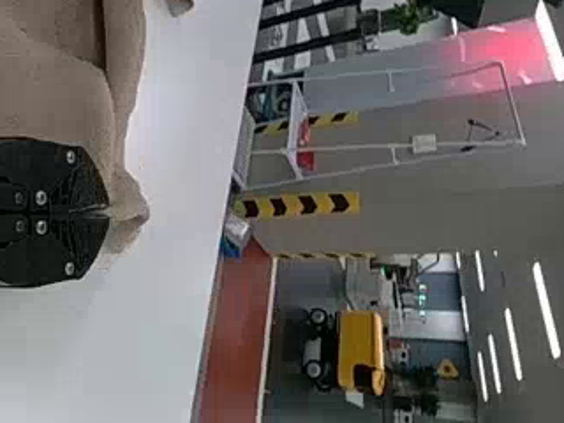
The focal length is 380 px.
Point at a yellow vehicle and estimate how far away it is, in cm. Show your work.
Position in the image: (344, 349)
Endpoints: (343, 388), (348, 312)
Span in pixels = √((348 - 343)² + (388 - 312)²) = 76 px
True span ≈ 71.3 cm
Depth = focal length × true span / span in pixels = 380 × 71.3 / 76 = 356.5 cm
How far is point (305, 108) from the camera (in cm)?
246.2
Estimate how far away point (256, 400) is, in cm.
268.1
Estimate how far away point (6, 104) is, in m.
0.25
